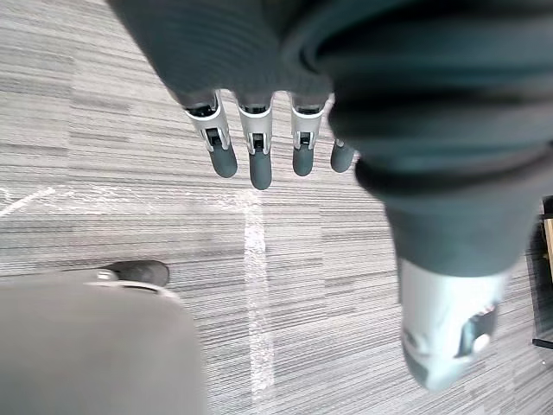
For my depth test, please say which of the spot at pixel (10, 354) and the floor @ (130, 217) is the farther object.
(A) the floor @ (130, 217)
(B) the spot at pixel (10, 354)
A
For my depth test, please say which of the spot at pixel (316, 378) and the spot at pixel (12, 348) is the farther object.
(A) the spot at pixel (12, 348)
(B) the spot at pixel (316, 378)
B
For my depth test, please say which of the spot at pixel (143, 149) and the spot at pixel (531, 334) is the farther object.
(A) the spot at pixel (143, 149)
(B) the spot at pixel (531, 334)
B
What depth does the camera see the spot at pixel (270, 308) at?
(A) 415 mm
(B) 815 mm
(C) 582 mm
C
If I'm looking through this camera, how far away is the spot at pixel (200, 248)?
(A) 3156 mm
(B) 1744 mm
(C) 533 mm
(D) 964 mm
C
